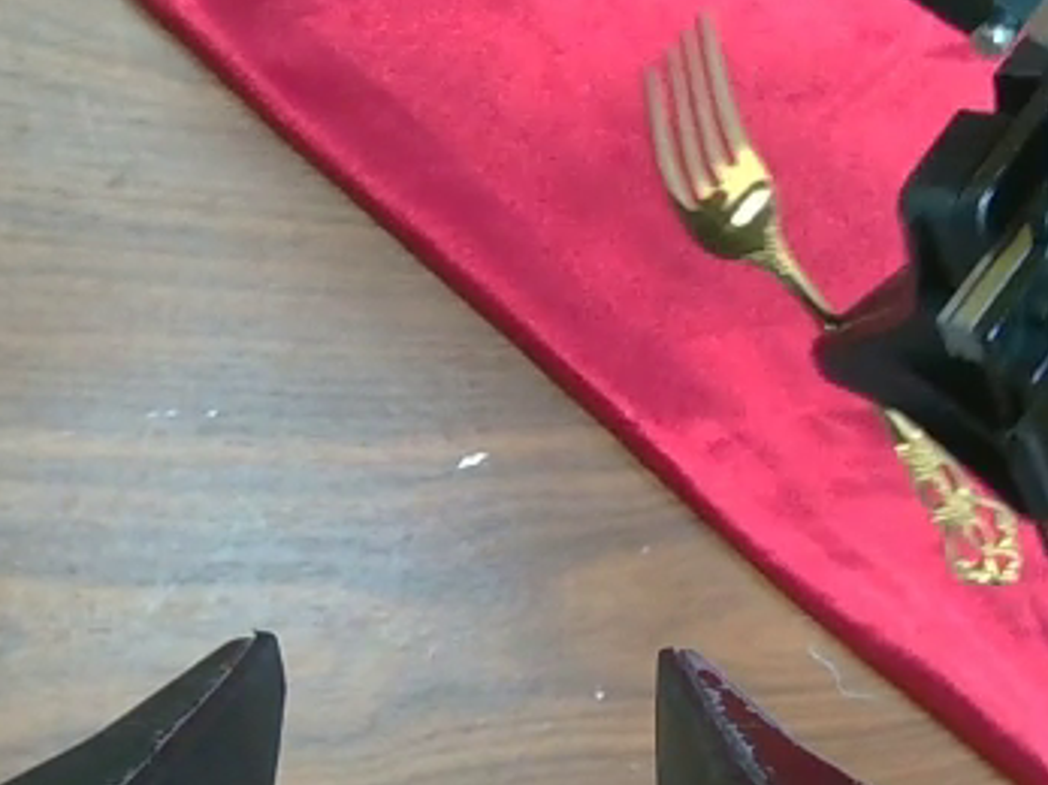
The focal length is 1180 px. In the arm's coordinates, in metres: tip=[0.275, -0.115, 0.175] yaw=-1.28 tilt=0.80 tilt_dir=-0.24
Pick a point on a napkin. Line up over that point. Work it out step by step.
Napkin: pixel (451, 13)
Going straight down, the gripper lands at: (185, 469)
Error right in the picture ≈ 0.071 m
Error up in the picture ≈ 0.114 m
Picture right, in the arm's axes = (cos(yaw), sin(yaw)) = (cos(-1.28), sin(-1.28)) = (0.287, -0.958)
Picture up, in the arm's axes = (-sin(yaw), cos(yaw)) = (0.958, 0.287)
Move = error right × picture right + error up × picture up = 0.071 × (0.287, -0.958) + 0.114 × (0.958, 0.287) = (0.130, -0.035) m
Goal = tip + move = (0.275, -0.115) + (0.130, -0.035) = (0.405, -0.150) m
Length of the move = √(0.130² + (-0.035)²) = 0.135 m
Lined up to begin with (within 0.02 m)? 0.135 ≥ 0.02, so no
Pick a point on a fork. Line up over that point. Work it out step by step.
Fork: pixel (720, 188)
Going straight down, the gripper lands at: (185, 469)
Error right in the picture ≈ 0.116 m
Error up in the picture ≈ 0.069 m
Picture right, in the arm's axes = (cos(yaw), sin(yaw)) = (cos(-1.28), sin(-1.28)) = (0.287, -0.958)
Picture up, in the arm's axes = (-sin(yaw), cos(yaw)) = (0.958, 0.287)
Move = error right × picture right + error up × picture up = 0.116 × (0.287, -0.958) + 0.069 × (0.958, 0.287) = (0.099, -0.091) m
Goal = tip + move = (0.275, -0.115) + (0.099, -0.091) = (0.374, -0.206) m
Length of the move = √(0.099² + (-0.091)²) = 0.134 m
Lined up to begin with (within 0.02 m)? 0.134 ≥ 0.02, so no
